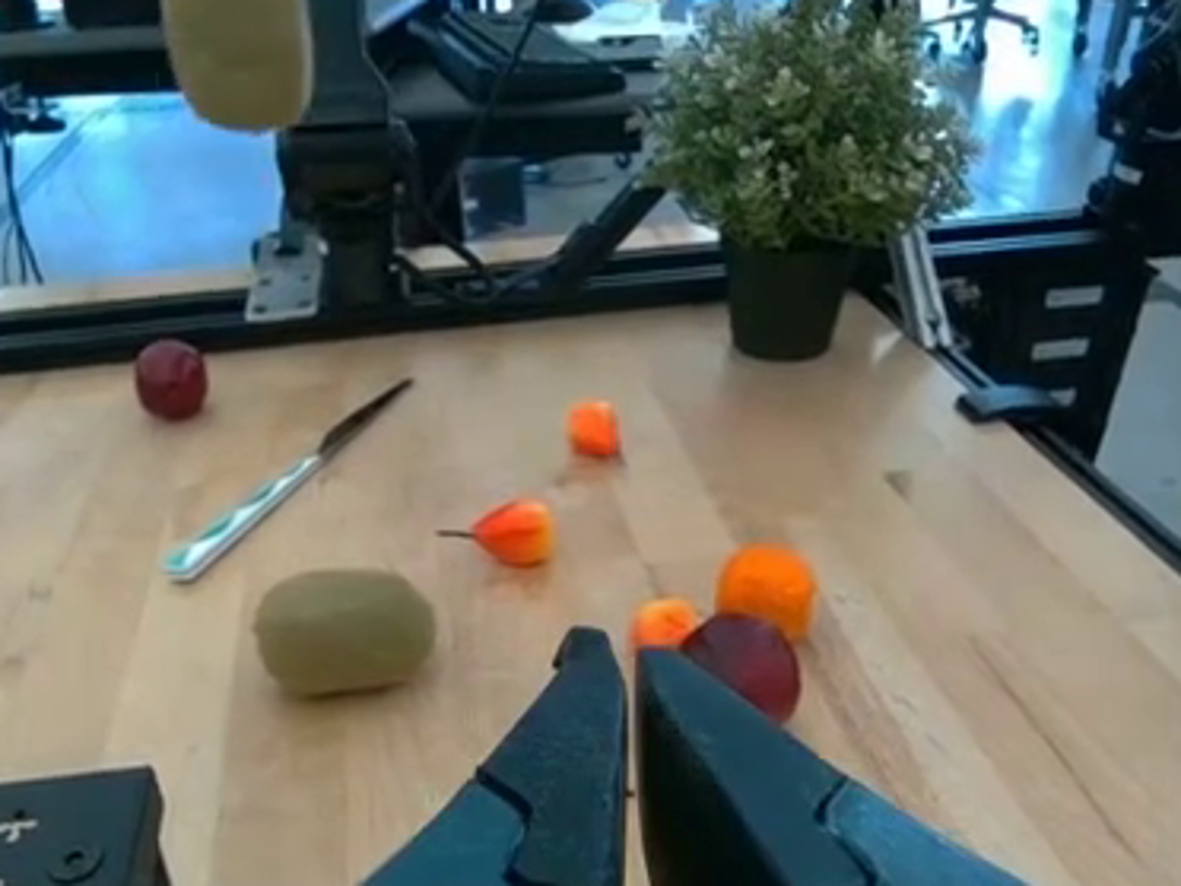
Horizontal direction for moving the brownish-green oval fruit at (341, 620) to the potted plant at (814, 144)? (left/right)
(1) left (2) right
2

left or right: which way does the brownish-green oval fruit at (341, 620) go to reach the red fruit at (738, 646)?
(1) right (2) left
1

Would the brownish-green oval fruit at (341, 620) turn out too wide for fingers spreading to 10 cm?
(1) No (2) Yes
1

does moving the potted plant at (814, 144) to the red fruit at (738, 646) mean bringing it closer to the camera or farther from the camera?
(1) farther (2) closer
2

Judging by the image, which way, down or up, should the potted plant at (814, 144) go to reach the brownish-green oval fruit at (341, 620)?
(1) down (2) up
1

